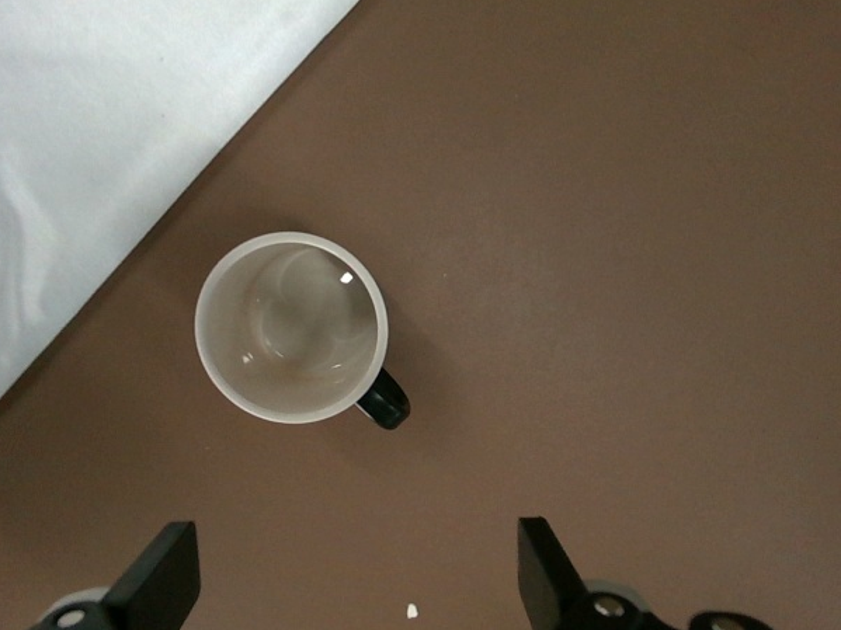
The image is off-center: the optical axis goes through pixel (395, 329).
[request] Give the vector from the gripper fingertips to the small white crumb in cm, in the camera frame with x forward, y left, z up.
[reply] (21.1, -2.4, -13.4)
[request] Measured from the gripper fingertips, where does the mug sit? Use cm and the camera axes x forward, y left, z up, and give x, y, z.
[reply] (18.8, 5.6, 6.0)
